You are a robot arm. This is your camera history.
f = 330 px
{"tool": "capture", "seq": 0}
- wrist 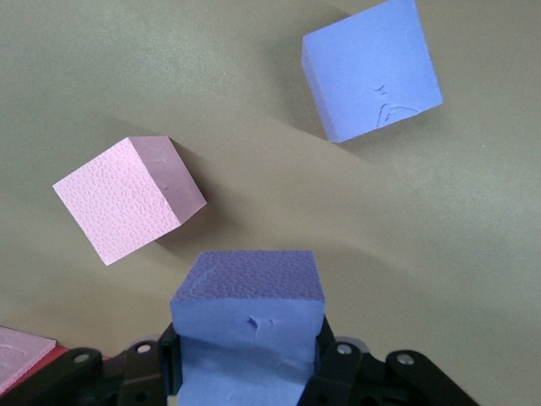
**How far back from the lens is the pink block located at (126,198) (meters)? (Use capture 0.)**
Roughly 0.198 m

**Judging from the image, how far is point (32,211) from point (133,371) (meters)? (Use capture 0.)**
Roughly 0.242 m

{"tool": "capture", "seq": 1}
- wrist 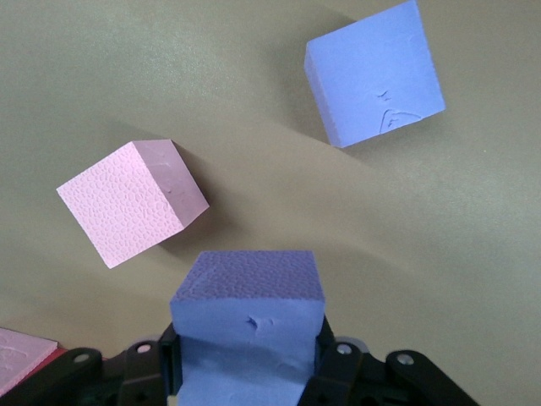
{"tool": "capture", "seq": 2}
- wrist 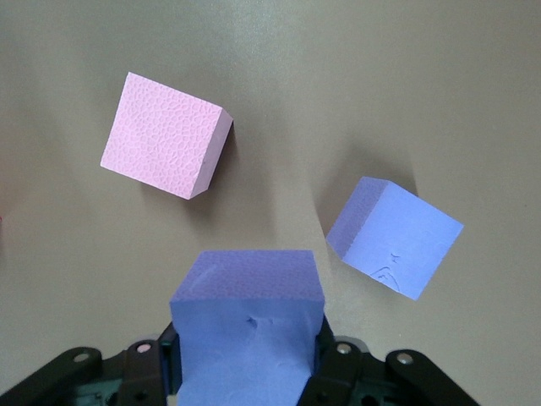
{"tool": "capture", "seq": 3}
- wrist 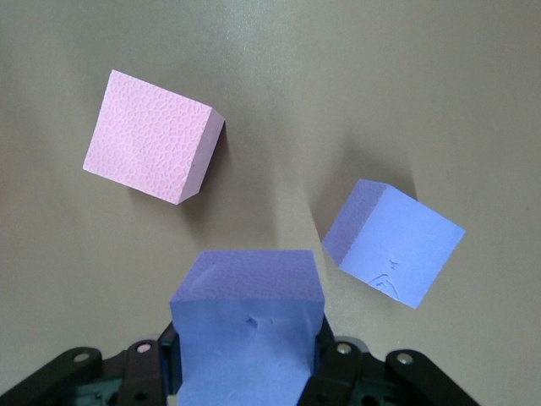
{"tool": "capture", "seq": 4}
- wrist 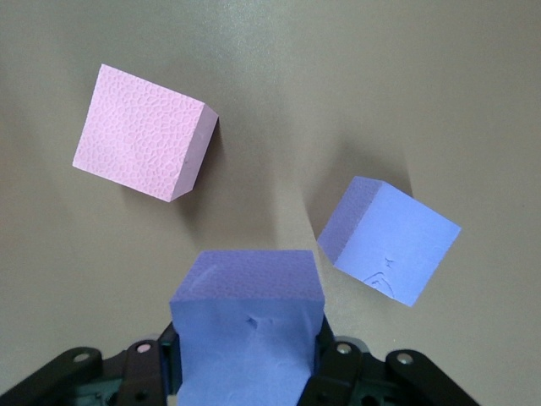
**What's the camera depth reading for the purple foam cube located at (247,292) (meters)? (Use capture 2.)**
Roughly 0.126 m

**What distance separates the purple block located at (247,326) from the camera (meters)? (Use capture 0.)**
Roughly 0.124 m

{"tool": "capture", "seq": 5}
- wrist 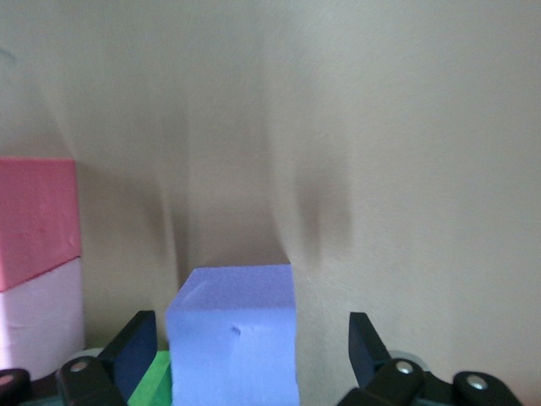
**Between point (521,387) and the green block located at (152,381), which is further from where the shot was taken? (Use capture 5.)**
Point (521,387)

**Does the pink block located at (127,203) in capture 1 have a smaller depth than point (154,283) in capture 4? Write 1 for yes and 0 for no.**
1

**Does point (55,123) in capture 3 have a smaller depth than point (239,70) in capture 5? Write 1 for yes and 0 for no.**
0

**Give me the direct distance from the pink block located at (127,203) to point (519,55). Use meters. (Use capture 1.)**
Roughly 0.279 m

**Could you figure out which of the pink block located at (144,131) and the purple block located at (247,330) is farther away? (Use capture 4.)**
The pink block

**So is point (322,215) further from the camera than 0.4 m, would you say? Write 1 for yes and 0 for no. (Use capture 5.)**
0

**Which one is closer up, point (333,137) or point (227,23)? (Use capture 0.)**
Point (333,137)

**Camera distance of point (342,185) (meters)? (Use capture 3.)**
Roughly 0.259 m

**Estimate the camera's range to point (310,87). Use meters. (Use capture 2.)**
Roughly 0.257 m

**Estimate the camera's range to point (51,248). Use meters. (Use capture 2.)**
Roughly 0.271 m

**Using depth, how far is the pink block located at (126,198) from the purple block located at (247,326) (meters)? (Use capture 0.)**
Roughly 0.120 m

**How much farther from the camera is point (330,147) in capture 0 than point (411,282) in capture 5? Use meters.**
0.040 m

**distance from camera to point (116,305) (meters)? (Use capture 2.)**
Roughly 0.280 m

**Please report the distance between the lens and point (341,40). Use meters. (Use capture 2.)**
Roughly 0.253 m

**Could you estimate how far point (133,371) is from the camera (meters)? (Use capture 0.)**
Roughly 0.098 m

